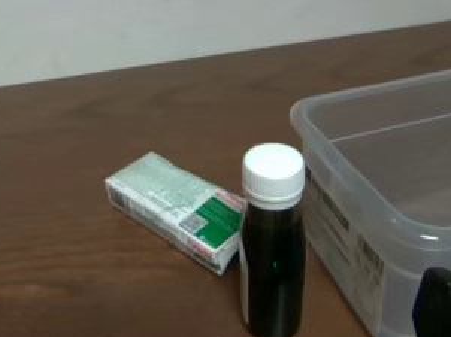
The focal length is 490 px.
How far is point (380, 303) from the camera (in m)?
0.244
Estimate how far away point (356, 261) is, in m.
0.256
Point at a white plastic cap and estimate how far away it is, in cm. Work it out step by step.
Location: (274, 166)
Opposite edges: (273, 143), (273, 209)
Apparent span = 209 - 143 = 66 px
Physical span: about 3.2 cm
Depth = focal length * physical span / apparent span = 490 * 3.2 / 66 = 23.8 cm
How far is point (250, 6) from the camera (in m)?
0.606
